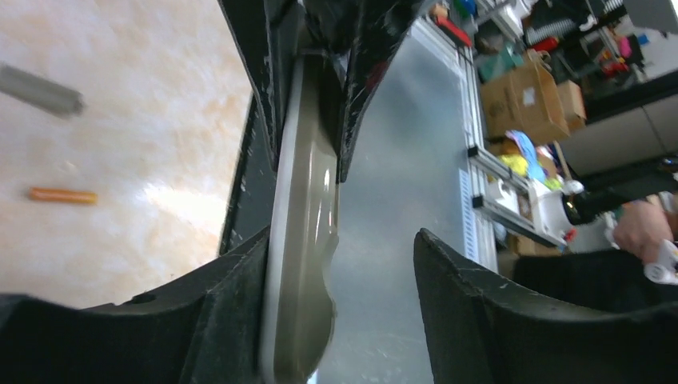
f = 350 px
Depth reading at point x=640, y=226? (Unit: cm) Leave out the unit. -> 69.1
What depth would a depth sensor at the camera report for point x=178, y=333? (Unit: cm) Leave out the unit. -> 6.4
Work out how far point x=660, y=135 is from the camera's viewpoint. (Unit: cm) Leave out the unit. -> 374.9
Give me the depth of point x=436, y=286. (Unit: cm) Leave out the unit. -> 11.4
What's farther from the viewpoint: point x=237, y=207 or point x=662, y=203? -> point x=662, y=203
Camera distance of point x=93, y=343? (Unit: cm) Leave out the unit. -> 4.7
